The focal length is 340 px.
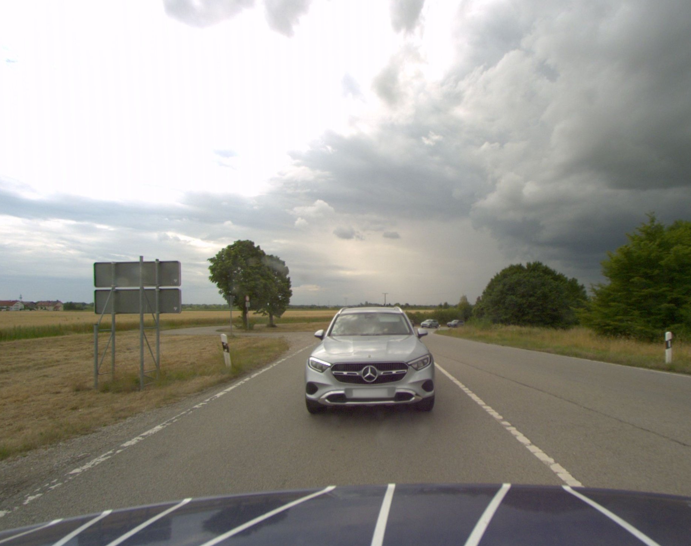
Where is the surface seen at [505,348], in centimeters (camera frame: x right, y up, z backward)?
(812, -377, -1587)

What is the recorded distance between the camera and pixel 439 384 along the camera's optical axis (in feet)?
23.8

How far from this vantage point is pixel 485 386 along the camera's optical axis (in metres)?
6.88

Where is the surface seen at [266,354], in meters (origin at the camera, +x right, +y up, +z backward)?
(-2.90, -3.14, -13.18)

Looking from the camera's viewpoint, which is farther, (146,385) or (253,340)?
(253,340)

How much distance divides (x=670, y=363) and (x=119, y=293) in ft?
47.4

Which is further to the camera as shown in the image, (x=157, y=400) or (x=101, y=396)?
(x=101, y=396)

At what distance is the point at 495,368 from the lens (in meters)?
9.20

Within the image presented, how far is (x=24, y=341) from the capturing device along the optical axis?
21552 millimetres

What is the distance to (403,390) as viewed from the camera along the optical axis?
4381 millimetres

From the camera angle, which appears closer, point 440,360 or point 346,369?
point 346,369

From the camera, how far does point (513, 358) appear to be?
38.2 ft

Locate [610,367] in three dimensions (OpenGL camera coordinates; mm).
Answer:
(8326, -2919, -9333)

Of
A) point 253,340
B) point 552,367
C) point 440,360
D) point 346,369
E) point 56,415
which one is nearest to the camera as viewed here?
point 346,369

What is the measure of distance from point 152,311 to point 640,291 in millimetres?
21777

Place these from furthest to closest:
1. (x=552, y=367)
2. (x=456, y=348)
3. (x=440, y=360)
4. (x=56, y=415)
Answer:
(x=456, y=348)
(x=440, y=360)
(x=552, y=367)
(x=56, y=415)

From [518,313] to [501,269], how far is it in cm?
1447

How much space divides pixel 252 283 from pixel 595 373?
28.0m

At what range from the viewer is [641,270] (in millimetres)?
15334

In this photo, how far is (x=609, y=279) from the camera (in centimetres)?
1726

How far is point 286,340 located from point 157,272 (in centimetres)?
1325

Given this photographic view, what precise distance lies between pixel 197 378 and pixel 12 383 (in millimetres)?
5155

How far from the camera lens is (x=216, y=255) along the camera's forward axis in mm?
32472
